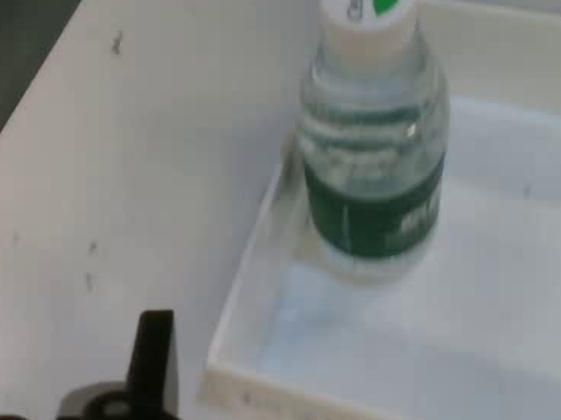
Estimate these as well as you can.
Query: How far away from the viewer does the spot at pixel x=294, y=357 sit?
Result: 45.3 cm
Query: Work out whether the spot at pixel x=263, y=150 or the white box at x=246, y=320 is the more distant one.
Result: the spot at pixel x=263, y=150
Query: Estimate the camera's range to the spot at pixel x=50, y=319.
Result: 48.3 cm
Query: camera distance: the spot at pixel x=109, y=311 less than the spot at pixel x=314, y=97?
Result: no
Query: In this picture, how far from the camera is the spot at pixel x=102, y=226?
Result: 50.4 cm
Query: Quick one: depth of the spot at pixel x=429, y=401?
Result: 43.6 cm
